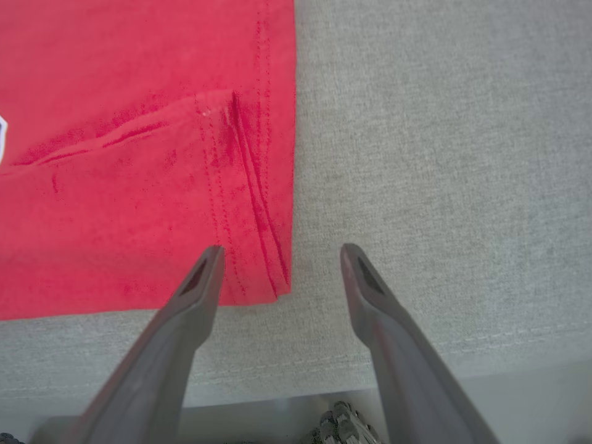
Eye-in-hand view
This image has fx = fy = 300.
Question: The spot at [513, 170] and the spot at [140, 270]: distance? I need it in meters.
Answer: 0.181m

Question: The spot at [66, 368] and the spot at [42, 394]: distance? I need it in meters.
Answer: 0.020m

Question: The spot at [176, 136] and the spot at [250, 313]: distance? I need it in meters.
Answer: 0.087m

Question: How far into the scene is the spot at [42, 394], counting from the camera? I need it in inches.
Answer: 5.5in

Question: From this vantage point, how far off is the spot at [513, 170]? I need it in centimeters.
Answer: 14.2cm

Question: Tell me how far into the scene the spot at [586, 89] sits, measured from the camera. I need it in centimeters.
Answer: 14.7cm

